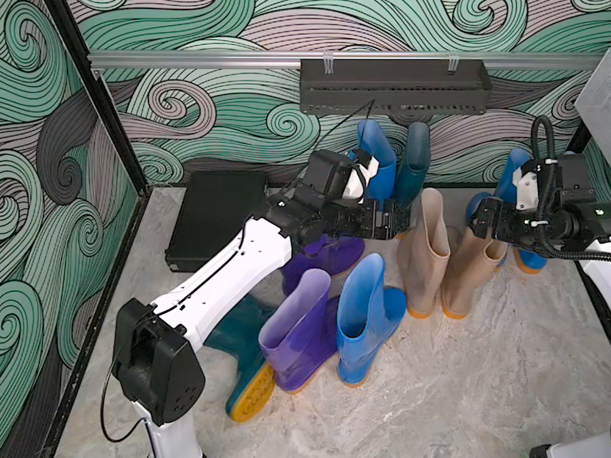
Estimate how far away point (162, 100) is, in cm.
107.5
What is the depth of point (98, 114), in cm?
106.3
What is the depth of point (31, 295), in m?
0.83
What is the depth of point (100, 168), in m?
1.06
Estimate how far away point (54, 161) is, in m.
0.89
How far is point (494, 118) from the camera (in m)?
1.11
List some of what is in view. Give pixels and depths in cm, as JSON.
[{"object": "beige rain boot large", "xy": [421, 266], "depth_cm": 81.5}]
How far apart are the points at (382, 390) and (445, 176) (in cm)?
64.8
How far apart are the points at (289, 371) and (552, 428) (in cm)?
51.0
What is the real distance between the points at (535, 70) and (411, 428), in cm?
83.3
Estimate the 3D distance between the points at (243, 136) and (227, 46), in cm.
26.6
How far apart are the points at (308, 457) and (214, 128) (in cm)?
80.3
